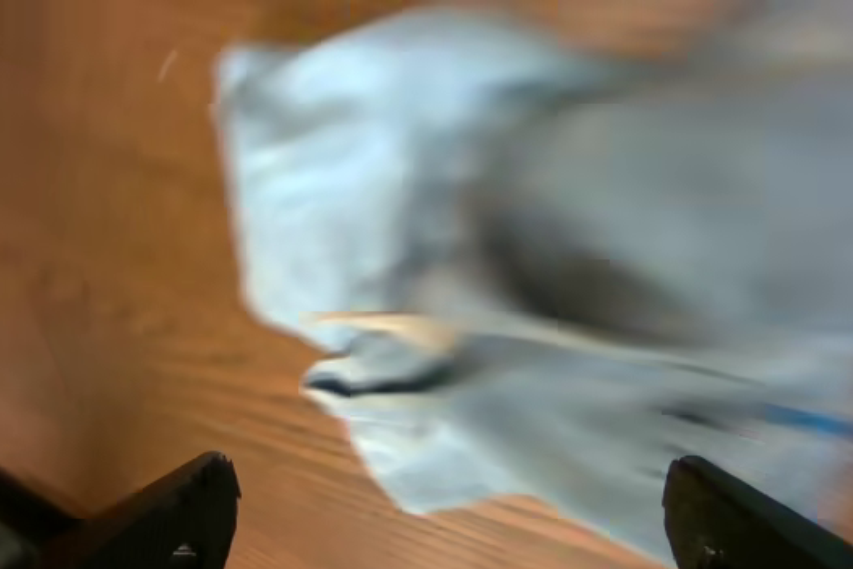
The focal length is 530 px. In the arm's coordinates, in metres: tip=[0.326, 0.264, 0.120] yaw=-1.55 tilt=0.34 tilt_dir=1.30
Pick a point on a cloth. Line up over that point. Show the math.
Cloth: pixel (621, 250)
Going straight down, the gripper lands at: (554, 280)
Gap right in the image ≈ 0.024 m
Gap up in the image ≈ 0.014 m
Image right, in the arm's axes = (cos(yaw), sin(yaw)) = (cos(-1.55), sin(-1.55)) = (0.021, -1.000)
Image up, in the arm's axes = (-sin(yaw), cos(yaw)) = (1.000, 0.021)
Move = gap right × image right + gap up × image up = 0.024 × (0.021, -1.000) + 0.014 × (1.000, 0.021) = (0.015, -0.024) m
New position = tip + move = (0.326, 0.264) + (0.015, -0.024) = (0.341, 0.240) m
Distance to move = √(0.015² + (-0.024)²) = 0.028 m
Already lined up (within 0.02 m)? 0.028 ≥ 0.02, so no
